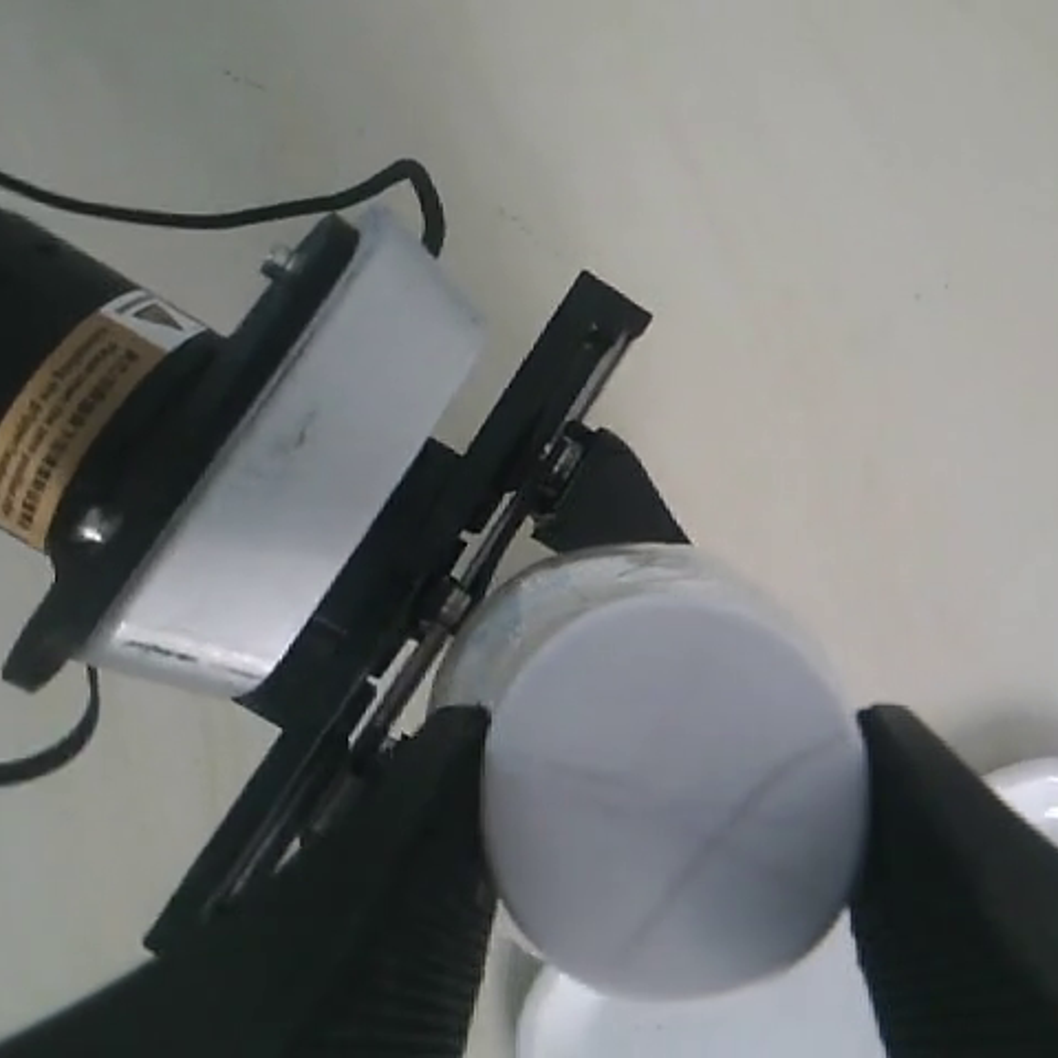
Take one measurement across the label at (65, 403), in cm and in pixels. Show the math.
True span ~ 1.5 cm
Edges: (30, 377), (101, 429)
Span in the image = sqrt((101 - 30)**2 + (429 - 377)**2) = 88 px
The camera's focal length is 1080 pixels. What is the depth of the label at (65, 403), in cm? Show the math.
Distance from the camera = focal length * true span / span in the image = 1080 * 1.5 / 88 = 18.4 cm
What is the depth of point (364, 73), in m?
0.425
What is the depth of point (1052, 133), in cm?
43.4
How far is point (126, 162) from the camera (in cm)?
40.8
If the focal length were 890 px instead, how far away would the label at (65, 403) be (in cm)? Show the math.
Distance from the camera = focal length * true span / span in the image = 890 * 1.5 / 88 = 15.2 cm
